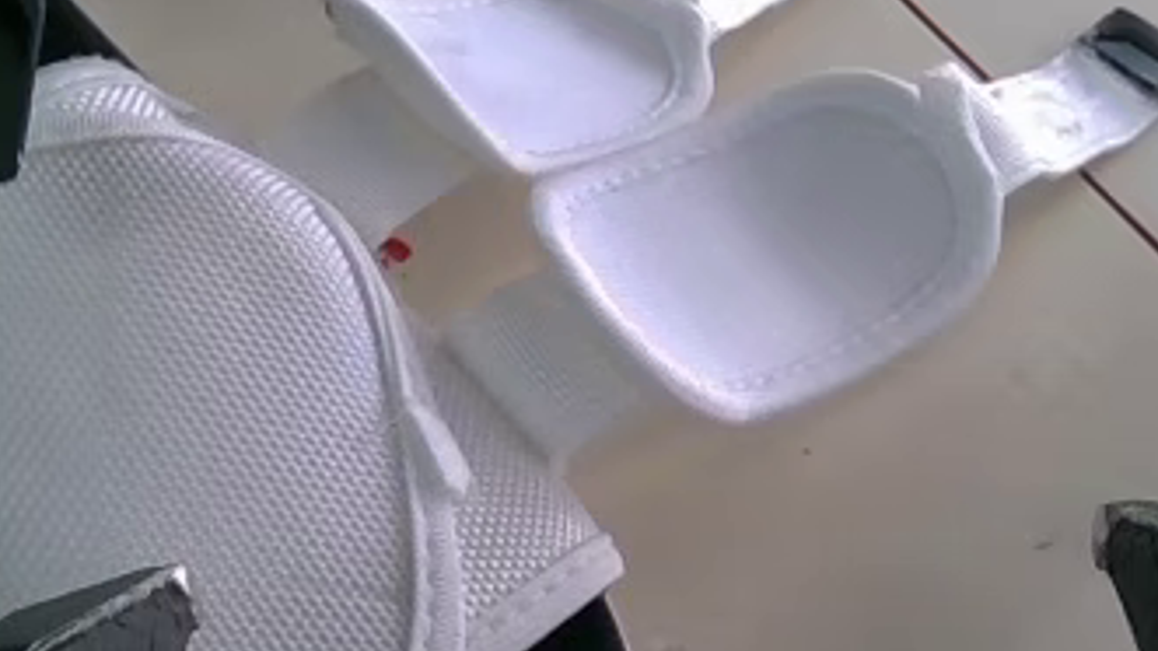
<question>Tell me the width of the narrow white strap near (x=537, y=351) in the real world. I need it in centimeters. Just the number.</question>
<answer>1.7</answer>
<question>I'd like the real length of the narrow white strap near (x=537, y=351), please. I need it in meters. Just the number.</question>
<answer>0.026</answer>
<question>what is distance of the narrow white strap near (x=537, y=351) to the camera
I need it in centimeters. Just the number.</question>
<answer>19.0</answer>
